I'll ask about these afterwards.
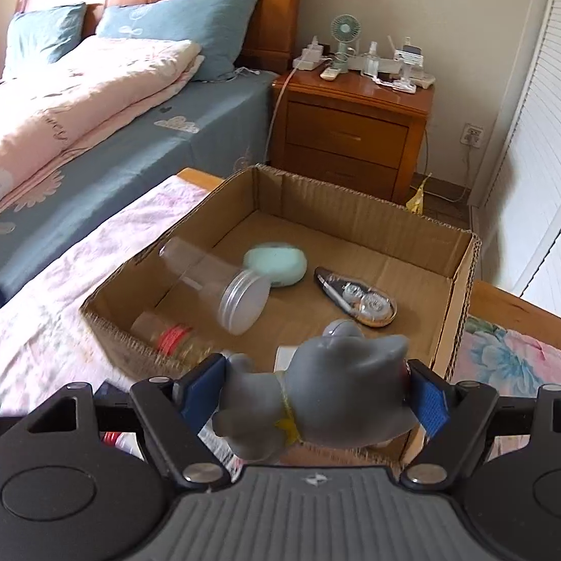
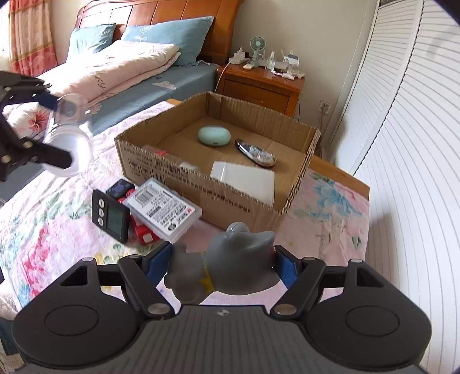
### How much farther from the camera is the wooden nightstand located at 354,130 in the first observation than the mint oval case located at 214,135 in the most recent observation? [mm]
706 mm

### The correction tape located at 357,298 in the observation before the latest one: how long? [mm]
about 83 mm

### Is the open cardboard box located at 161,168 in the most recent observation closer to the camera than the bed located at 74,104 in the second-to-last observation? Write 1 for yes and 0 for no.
1

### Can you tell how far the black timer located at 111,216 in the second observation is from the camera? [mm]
about 242 mm

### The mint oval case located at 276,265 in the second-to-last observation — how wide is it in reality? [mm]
about 60 mm

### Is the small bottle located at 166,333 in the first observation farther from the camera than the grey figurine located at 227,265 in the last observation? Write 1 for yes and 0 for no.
1

